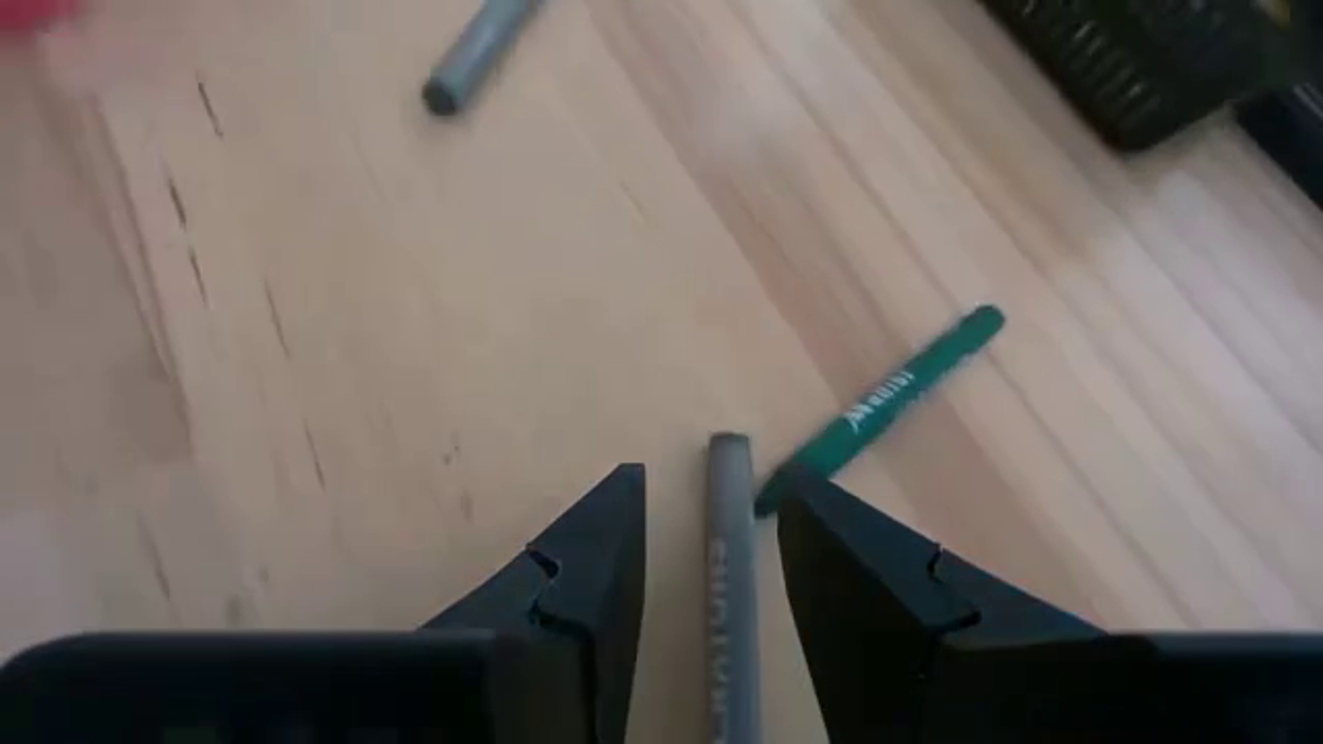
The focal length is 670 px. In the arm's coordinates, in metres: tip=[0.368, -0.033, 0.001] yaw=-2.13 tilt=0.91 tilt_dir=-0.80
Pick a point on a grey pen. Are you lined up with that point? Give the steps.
Grey pen: pixel (728, 542)
Spot straight below the gripper: (696, 514)
Offset right in the picture ≈ 0.005 m
Offset up in the picture ≈ -0.005 m
Picture right, in the arm's axes = (cos(yaw), sin(yaw)) = (cos(-2.13), sin(-2.13)) = (-0.531, -0.848)
Picture up, in the arm's axes = (-sin(yaw), cos(yaw)) = (0.848, -0.531)
Move = offset right × picture right + offset up × picture up = 0.005 × (-0.531, -0.848) + (-0.005) × (0.848, -0.531) = (-0.007, -0.002) m
Goal = tip + move = (0.368, -0.033) + (-0.007, -0.002) = (0.361, -0.035) m
Distance to move = √((-0.007)² + (-0.002)²) = 0.007 m
Lined up (within 0.02 m)? 0.007 < 0.02, so yes
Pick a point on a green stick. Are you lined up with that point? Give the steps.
Green stick: pixel (879, 404)
Spot straight below the gripper: (696, 514)
Offset right in the picture ≈ 0.040 m
Offset up in the picture ≈ 0.026 m
Picture right, in the arm's axes = (cos(yaw), sin(yaw)) = (cos(-2.13), sin(-2.13)) = (-0.531, -0.848)
Picture up, in the arm's axes = (-sin(yaw), cos(yaw)) = (0.848, -0.531)
Move = offset right × picture right + offset up × picture up = 0.040 × (-0.531, -0.848) + 0.026 × (0.848, -0.531) = (0.001, -0.048) m
Goal = tip + move = (0.368, -0.033) + (0.001, -0.048) = (0.369, -0.081) m
Distance to move = √(0.001² + (-0.048)²) = 0.048 m
Lined up (within 0.02 m)? 0.048 ≥ 0.02, so no
